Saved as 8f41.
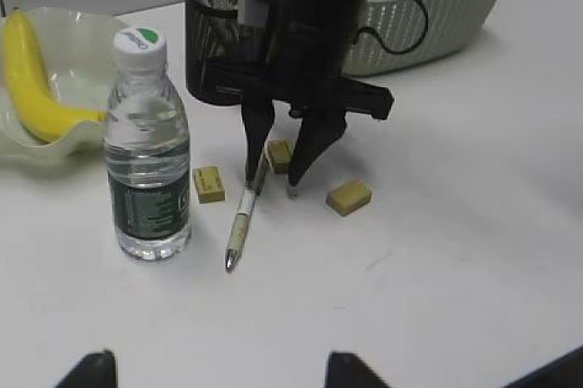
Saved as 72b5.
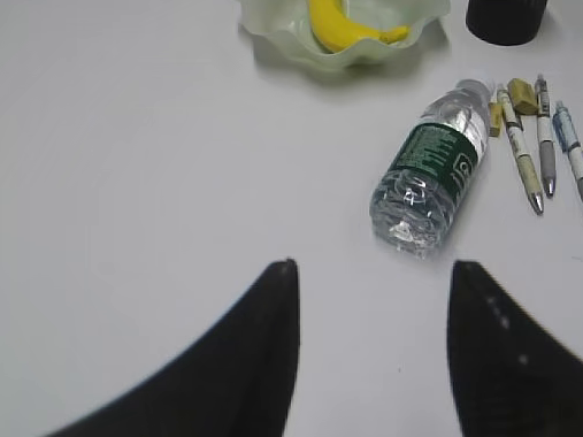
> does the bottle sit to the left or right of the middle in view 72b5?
right
